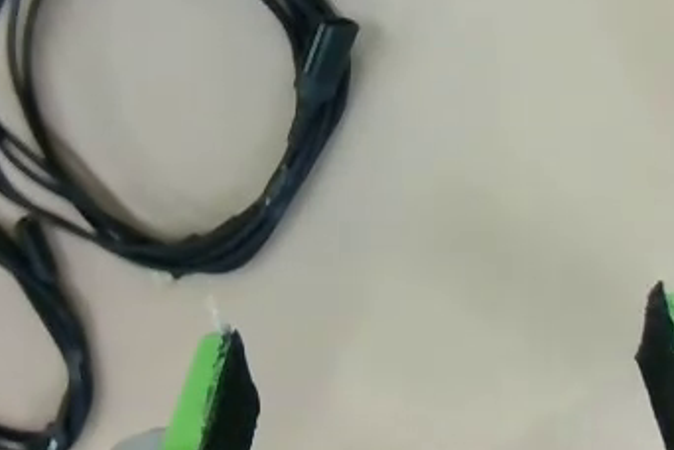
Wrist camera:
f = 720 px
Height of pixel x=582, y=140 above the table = 0.0 cm
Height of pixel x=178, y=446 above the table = 20.1 cm
